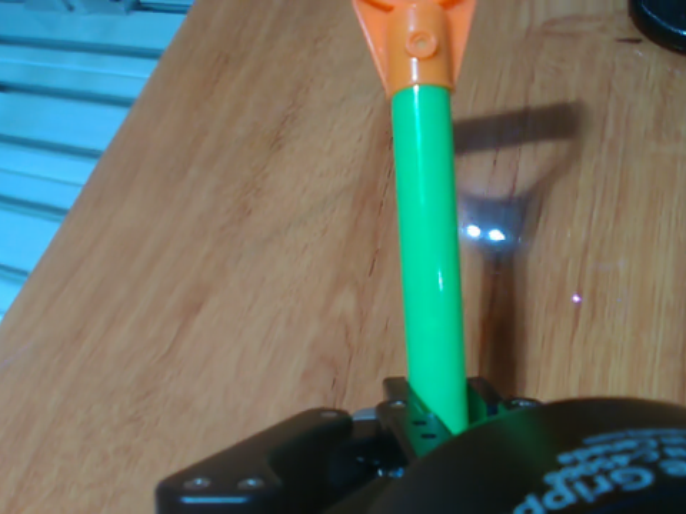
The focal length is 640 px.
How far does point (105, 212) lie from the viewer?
0.38 metres

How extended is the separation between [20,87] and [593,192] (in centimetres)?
39.5

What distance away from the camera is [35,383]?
13.06 inches

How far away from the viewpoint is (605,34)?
36.9 centimetres

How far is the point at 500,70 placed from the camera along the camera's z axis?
0.37m

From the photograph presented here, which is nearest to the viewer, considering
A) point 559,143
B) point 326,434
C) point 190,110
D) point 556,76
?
point 326,434

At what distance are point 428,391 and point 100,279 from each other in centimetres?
24.8

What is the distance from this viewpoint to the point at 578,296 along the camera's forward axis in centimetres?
29.6

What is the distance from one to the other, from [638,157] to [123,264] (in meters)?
0.28

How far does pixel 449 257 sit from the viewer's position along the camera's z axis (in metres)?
0.17

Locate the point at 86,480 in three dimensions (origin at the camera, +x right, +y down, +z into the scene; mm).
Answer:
(-119, 104, 298)

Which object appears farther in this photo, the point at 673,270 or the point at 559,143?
the point at 559,143

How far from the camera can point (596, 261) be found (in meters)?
0.30

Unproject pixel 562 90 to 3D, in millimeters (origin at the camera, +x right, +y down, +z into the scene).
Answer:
(120, -91, 356)

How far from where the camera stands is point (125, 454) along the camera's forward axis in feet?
0.99

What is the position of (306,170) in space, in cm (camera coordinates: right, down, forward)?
(-2.1, -4.9, 36.6)

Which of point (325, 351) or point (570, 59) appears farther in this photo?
point (570, 59)

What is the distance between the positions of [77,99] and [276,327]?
0.24m

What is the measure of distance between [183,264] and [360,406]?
129 mm

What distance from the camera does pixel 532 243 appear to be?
0.31 meters

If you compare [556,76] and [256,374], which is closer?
[256,374]

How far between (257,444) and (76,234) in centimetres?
29.7

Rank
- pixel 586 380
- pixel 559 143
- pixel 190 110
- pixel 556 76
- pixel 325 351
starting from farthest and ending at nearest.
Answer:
1. pixel 190 110
2. pixel 556 76
3. pixel 559 143
4. pixel 325 351
5. pixel 586 380
